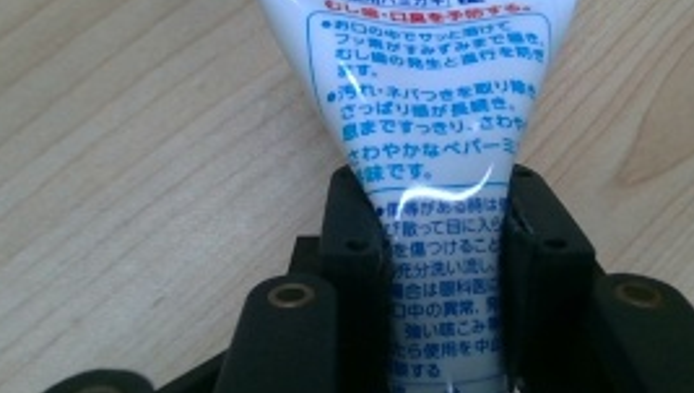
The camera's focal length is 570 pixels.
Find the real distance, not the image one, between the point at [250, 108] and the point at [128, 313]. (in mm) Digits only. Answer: 55
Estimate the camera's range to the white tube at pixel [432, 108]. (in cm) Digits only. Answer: 8.9
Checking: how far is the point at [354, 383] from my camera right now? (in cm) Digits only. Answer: 8.4
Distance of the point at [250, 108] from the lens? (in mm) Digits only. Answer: 135
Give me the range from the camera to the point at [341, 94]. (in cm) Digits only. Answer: 9.0
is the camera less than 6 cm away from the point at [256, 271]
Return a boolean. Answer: false
